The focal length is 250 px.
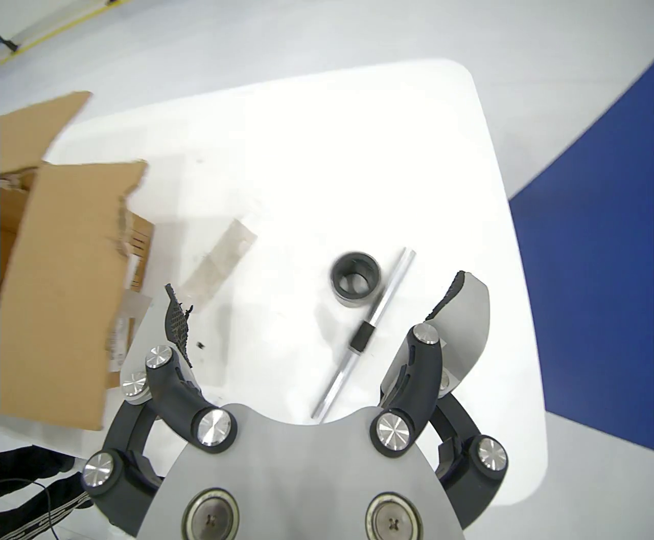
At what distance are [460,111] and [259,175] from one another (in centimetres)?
31.3

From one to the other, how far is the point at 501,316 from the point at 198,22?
226.6 cm

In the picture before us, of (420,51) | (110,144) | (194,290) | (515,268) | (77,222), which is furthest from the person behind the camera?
(420,51)

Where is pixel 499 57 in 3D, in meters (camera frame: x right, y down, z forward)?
(0.948, -1.026, 1.057)

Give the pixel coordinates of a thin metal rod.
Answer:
[368, 332]

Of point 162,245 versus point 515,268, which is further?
point 162,245

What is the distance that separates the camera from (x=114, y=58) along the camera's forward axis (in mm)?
1584

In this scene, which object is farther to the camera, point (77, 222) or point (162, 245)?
point (162, 245)

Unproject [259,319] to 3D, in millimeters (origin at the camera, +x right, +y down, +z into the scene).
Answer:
(-63, 68, 316)

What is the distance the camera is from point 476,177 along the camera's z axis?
0.308 m

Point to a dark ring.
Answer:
[356,278]

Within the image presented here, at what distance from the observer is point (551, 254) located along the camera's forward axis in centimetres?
57.0

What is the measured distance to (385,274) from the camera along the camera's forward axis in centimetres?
30.1

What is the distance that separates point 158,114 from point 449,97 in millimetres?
499

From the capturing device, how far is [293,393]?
0.940 ft

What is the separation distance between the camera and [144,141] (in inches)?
16.99

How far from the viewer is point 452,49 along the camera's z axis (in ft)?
3.649

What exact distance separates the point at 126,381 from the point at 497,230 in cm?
37.0

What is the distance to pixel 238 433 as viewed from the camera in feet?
0.197
